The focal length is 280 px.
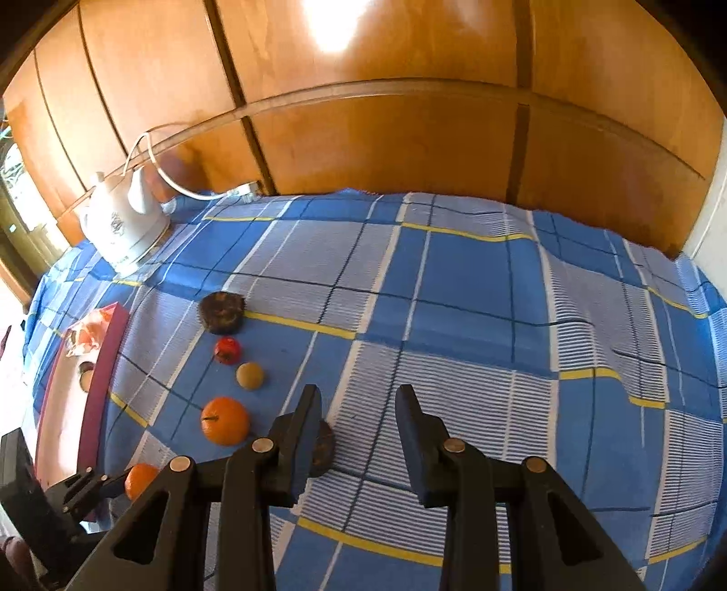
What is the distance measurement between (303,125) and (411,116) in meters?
0.153

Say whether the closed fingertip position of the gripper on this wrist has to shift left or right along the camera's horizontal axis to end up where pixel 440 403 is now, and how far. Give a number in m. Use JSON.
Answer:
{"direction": "right", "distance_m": 0.061}

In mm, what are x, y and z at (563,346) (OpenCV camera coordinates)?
(177, 25, 192)

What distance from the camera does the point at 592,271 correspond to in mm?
239

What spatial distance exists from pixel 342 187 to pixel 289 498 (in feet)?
1.385

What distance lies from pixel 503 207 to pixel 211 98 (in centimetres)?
47.0

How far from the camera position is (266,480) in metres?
0.063

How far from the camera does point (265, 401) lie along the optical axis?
216mm

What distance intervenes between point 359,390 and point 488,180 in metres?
0.321

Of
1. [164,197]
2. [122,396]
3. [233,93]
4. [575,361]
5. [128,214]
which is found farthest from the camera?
[164,197]

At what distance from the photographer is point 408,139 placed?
0.309 m

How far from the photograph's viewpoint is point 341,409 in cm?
20.5

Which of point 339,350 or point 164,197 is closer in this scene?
point 339,350

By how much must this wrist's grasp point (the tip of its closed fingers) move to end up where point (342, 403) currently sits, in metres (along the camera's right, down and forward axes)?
(-0.012, 0.030, 0.078)

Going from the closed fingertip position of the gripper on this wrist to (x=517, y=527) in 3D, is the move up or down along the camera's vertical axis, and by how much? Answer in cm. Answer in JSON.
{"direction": "down", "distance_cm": 2.1}

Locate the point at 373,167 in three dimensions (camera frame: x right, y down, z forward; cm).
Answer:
(2.3, -21.4, 36.1)

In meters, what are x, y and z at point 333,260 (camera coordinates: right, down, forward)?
(-0.026, -0.061, 0.299)

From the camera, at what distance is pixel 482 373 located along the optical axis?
20.2 centimetres

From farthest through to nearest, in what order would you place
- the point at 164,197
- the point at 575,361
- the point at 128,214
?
1. the point at 164,197
2. the point at 128,214
3. the point at 575,361

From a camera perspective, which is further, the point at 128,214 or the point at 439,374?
the point at 128,214

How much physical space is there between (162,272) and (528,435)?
0.482 m

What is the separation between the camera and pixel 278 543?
0.474 ft

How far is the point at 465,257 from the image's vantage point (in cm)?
27.4

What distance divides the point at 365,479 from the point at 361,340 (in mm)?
114

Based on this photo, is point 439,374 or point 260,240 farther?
point 260,240

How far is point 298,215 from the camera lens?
365 millimetres

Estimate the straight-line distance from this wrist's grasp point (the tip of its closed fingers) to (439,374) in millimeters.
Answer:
101
